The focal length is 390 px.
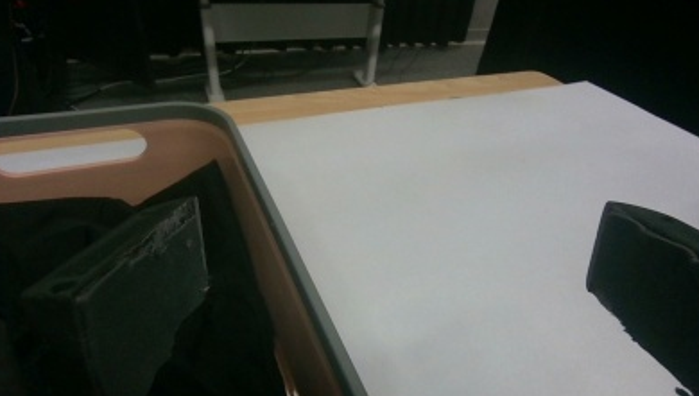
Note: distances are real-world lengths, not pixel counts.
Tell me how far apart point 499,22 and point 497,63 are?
0.158 m

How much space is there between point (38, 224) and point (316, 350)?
7.52 inches

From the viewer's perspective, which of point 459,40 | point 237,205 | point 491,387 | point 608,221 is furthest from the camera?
point 459,40

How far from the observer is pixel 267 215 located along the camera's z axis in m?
0.196

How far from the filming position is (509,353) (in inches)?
9.57

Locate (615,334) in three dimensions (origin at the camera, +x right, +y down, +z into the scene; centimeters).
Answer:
(18.4, 9.4, 26.1)

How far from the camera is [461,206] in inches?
13.83

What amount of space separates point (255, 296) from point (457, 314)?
0.463 ft

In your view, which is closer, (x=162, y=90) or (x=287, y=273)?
(x=287, y=273)

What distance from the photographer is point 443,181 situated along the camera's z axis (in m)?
0.379

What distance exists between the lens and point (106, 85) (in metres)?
1.732

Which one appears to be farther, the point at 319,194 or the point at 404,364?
the point at 319,194

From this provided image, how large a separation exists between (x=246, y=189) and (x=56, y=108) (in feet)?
4.981

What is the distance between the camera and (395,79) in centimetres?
209.4

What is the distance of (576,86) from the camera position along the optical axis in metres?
0.615

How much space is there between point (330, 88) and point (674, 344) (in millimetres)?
1933

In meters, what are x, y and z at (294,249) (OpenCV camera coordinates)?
(-0.024, 0.023, 0.174)

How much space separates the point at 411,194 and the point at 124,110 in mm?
233

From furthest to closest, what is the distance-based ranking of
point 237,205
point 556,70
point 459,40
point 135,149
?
point 459,40, point 556,70, point 135,149, point 237,205

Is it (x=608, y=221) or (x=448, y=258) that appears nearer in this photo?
(x=608, y=221)

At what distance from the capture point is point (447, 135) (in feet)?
1.480

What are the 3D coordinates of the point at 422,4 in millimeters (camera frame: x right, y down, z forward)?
(438, -1162, 2320)

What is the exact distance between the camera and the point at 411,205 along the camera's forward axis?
1.140 feet
